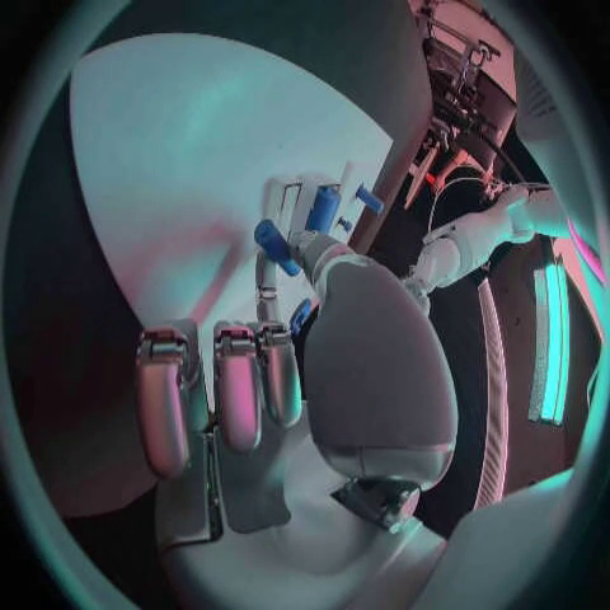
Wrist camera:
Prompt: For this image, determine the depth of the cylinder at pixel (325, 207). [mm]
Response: It's about 140 mm away.

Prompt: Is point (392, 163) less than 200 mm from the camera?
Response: no

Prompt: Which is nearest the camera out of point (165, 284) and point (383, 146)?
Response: That would be point (165, 284).

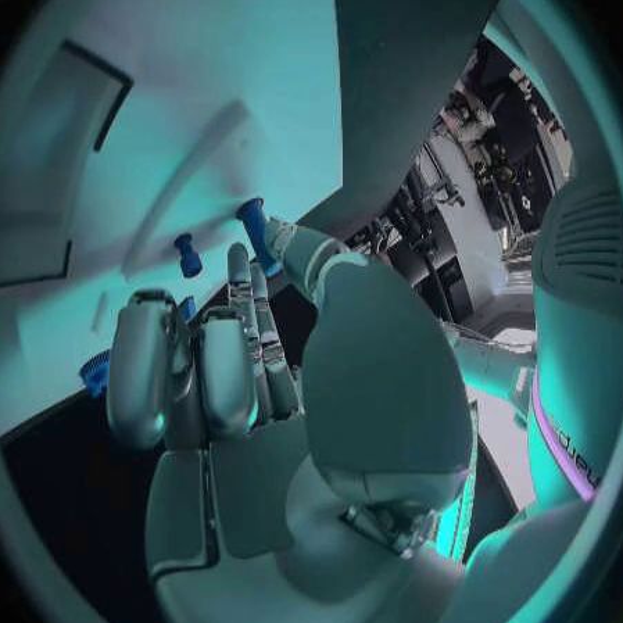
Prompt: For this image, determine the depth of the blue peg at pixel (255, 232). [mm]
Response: It's about 115 mm away.

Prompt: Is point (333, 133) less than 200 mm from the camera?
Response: yes

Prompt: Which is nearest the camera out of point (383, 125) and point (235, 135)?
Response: That would be point (235, 135).

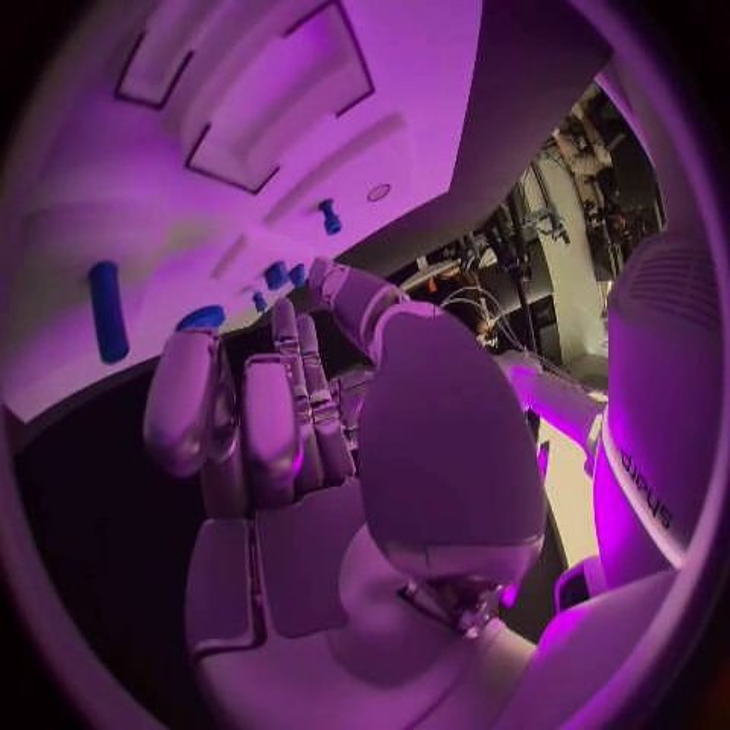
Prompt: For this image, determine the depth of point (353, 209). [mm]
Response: It's about 166 mm away.

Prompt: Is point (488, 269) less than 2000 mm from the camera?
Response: yes

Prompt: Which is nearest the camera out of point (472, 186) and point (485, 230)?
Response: That would be point (472, 186).

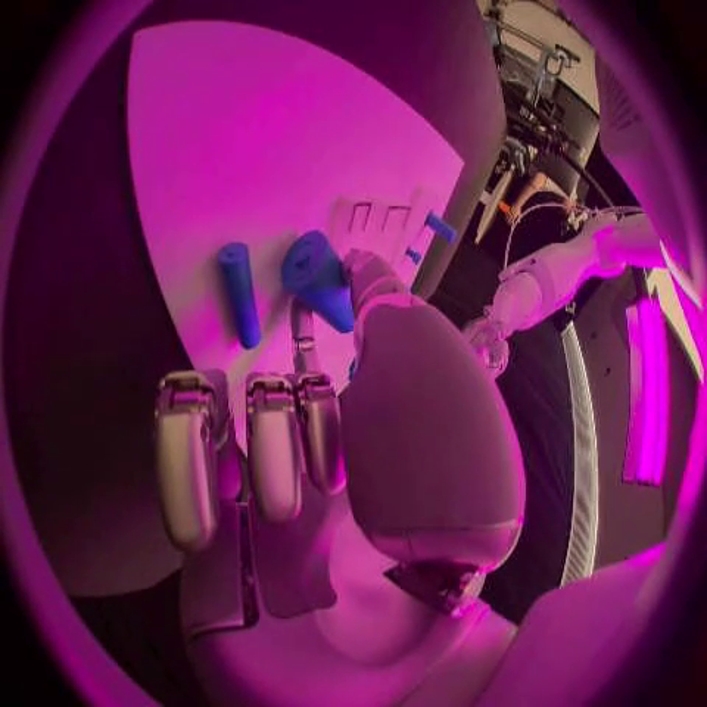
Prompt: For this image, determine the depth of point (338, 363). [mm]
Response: It's about 291 mm away.

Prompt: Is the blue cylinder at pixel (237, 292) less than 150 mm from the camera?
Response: yes

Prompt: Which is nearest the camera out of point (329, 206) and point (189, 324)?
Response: That would be point (189, 324).

